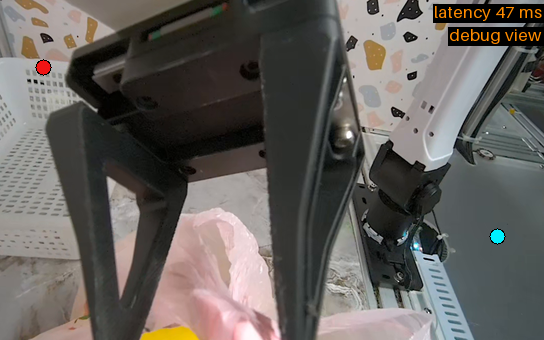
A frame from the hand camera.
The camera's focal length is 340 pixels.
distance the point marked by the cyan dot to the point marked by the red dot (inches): 32
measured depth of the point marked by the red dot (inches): 22
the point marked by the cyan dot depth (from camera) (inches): 24
